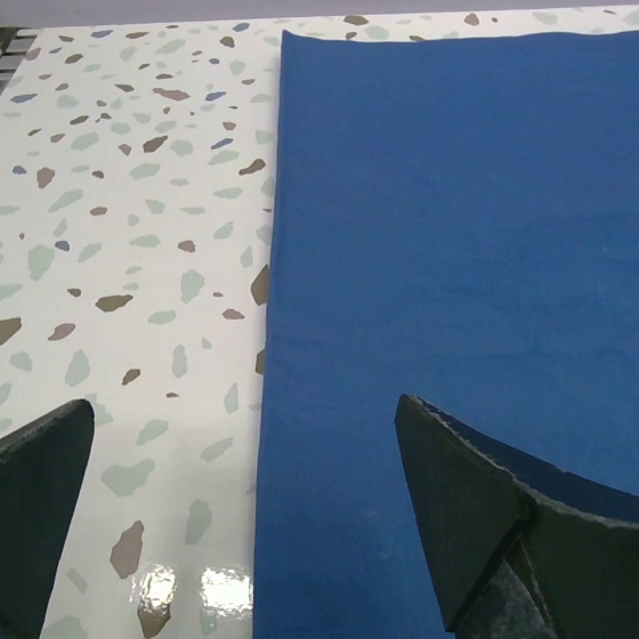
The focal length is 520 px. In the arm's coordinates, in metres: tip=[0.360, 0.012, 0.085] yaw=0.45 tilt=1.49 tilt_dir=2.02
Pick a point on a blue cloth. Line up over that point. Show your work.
Blue cloth: at (483, 238)
Where the gripper would land: (267, 493)
Gap right in the picture ~ 0.116 m
Gap up in the picture ~ 0.130 m
Picture right, in the arm's axes = (cos(yaw), sin(yaw)) = (cos(0.45), sin(0.45)) = (0.900, 0.435)
Picture up, in the arm's axes = (-sin(yaw), cos(yaw)) = (-0.435, 0.900)
Move = gap right * picture right + gap up * picture up = 0.116 * (0.900, 0.435) + 0.130 * (-0.435, 0.900) = (0.048, 0.167) m
Target = tip + move = (0.360, 0.012) + (0.048, 0.167) = (0.408, 0.179) m
Length of the move = sqrt(0.048**2 + 0.167**2) = 0.174 m
Lined up to begin with (within 0.02 m)? 0.174 >= 0.02, so no
